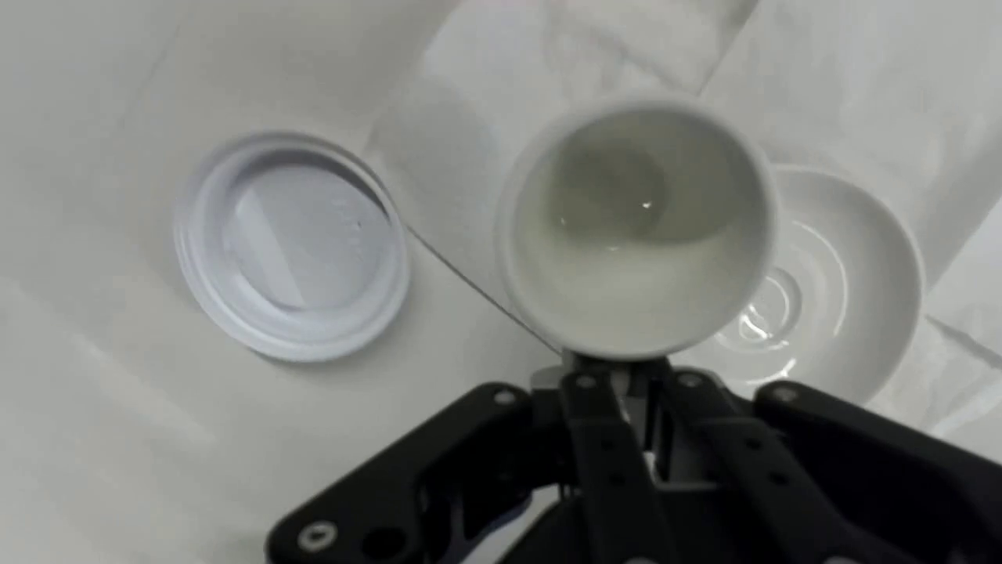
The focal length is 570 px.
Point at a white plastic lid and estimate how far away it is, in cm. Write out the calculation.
Position in the image: (314, 243)
Edge pixels: (241, 139), (341, 357)
Apparent span = sqrt((341 - 241)^2 + (357 - 139)^2) = 240 px
Actual span ≈ 9.7 cm
Depth = focal length * actual span / apparent span = 570 * 9.7 / 240 = 23.0 cm
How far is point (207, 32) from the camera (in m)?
0.218
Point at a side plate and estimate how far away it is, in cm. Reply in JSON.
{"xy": [869, 305], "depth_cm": 22.6}
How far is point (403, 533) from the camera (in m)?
0.086
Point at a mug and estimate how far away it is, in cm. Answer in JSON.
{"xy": [626, 298], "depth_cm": 15.9}
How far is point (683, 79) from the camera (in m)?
0.215
